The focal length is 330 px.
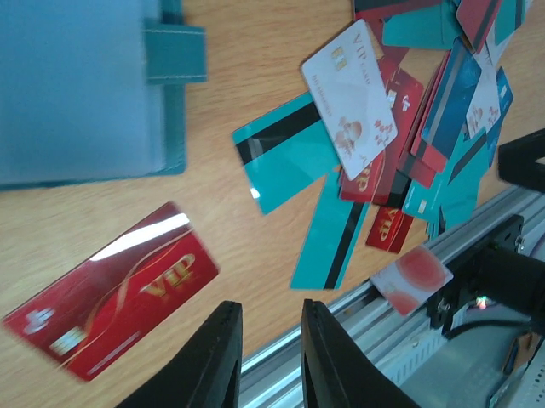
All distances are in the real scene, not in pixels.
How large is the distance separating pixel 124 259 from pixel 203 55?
0.098 metres

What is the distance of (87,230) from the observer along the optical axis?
14.3 cm

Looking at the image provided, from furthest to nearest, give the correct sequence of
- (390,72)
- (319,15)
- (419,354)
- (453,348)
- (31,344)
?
(453,348) → (419,354) → (390,72) → (319,15) → (31,344)

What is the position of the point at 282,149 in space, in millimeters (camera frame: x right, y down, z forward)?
(7, -30, 190)

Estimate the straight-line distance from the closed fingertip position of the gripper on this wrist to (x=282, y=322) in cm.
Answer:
14.6

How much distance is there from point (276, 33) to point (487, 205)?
336 mm

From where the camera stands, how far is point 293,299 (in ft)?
0.762

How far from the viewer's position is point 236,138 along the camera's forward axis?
0.564 feet

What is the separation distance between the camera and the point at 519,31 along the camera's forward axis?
31.0cm

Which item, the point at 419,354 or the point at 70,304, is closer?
the point at 70,304

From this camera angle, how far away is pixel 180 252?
17.2cm

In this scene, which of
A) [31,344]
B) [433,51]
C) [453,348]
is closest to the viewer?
[31,344]

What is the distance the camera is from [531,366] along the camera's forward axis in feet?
2.156

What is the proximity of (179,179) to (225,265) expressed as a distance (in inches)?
2.31

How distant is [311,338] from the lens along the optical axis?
7.6 centimetres

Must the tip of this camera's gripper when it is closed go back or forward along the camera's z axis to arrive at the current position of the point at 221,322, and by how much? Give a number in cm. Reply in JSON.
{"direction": "back", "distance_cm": 1.7}

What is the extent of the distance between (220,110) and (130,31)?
5.6 centimetres

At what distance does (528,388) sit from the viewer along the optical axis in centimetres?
68.4

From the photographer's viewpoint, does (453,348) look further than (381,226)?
Yes

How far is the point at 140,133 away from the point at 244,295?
0.119m

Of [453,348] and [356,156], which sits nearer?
[356,156]

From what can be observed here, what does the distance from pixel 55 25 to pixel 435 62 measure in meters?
0.247

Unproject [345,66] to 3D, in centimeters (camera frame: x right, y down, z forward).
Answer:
(4.5, -8.0, 19.7)

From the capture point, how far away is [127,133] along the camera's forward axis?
125 mm

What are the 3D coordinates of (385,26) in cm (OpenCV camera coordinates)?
(7.3, -11.0, 20.8)

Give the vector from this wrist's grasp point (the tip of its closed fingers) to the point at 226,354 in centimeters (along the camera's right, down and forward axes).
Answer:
(-1.0, 0.0, -2.2)

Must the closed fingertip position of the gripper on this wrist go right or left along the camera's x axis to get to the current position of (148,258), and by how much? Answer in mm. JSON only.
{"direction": "left", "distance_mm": 60}
